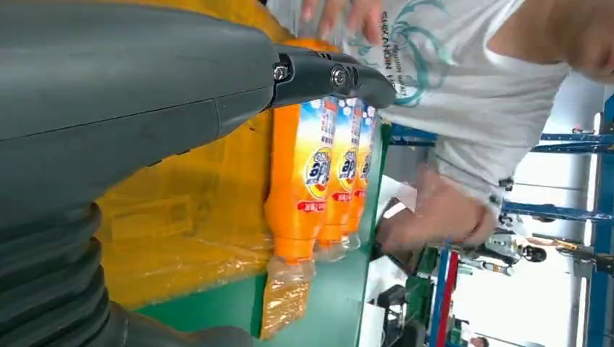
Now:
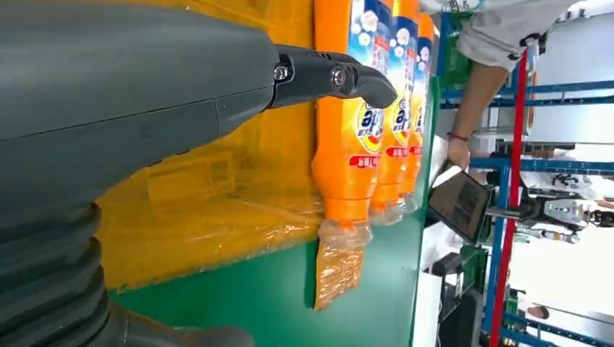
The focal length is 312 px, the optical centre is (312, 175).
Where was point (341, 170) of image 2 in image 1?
[290, 213]
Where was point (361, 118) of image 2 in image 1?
[310, 169]
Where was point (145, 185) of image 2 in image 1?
[110, 225]
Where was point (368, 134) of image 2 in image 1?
[315, 182]
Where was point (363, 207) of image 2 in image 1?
[307, 247]
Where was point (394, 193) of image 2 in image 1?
[338, 232]
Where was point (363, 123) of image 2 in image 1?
[311, 174]
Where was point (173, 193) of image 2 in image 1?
[134, 232]
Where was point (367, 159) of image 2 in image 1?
[313, 204]
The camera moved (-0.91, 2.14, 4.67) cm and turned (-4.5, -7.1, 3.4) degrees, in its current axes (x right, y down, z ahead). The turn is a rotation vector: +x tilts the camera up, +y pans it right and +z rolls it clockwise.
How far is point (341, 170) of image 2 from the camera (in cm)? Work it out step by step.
Match in image 1: (290, 213)
Lens distortion: small
With the camera's turn undone = (290, 213) rotated by (4.5, 7.1, -3.4) degrees = (330, 188)
Disparity in y = 188 − 170 = 18 px
Pixels from centre = 188 − 175 = 13 px
Depth = (focal length × move down − pixels from centre × move ahead) / disparity = (312 × 2.14 − 13 × 4.67) / 18 = (667.68 − 60.71) / 18 = 606.97 / 18 = 33.7 cm
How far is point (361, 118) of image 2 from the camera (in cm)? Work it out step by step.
Match in image 1: (310, 169)
Lens distortion: small
With the camera's turn undone = (310, 169) rotated by (4.5, 7.1, -3.4) degrees = (348, 143)
Disparity in y = 143 − 118 = 25 px
Pixels from centre = 143 − 175 = -32 px
Depth = (focal length × move down − pixels from centre × move ahead) / disparity = (312 × 2.14 − (-32) × 4.67) / 25 = (667.68 − (-149.44)) / 25 = 817.12 / 25 = 32.7 cm
